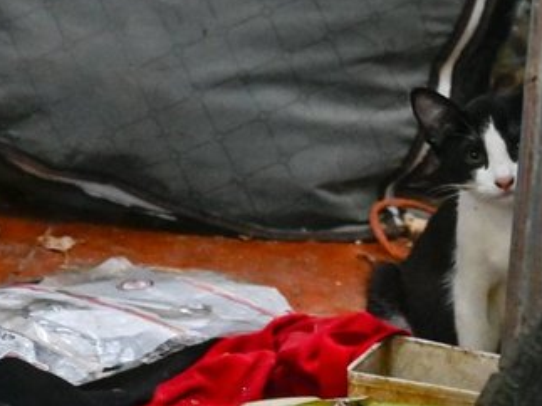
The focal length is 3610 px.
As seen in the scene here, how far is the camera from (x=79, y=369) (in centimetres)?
568

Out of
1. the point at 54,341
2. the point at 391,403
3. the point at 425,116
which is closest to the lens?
the point at 391,403

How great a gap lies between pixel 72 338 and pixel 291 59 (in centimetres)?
216

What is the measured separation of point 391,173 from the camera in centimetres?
802

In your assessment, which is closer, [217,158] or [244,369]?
[244,369]

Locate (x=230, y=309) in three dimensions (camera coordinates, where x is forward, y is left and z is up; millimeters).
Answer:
(6311, 70, -186)

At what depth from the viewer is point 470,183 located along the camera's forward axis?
650 cm

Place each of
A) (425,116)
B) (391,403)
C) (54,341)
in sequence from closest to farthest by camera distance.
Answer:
(391,403) < (54,341) < (425,116)

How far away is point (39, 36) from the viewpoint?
7.85 meters

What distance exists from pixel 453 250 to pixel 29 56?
161cm

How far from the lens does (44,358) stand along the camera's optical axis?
5.72m

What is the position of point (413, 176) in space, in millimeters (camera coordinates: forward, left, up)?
(8066, -319, 58)

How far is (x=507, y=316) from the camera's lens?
15.0 feet

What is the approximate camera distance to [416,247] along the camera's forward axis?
6780mm

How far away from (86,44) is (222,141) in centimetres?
36

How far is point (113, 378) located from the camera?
5635mm

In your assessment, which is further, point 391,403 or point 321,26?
point 321,26

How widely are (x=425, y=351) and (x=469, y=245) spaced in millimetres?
1085

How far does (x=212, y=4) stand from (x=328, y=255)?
627mm

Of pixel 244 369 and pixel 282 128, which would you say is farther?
pixel 282 128

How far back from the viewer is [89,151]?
7.76 metres

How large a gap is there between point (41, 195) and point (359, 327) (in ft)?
8.42

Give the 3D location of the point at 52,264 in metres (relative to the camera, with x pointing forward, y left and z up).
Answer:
(7.31, 0.44, -0.12)
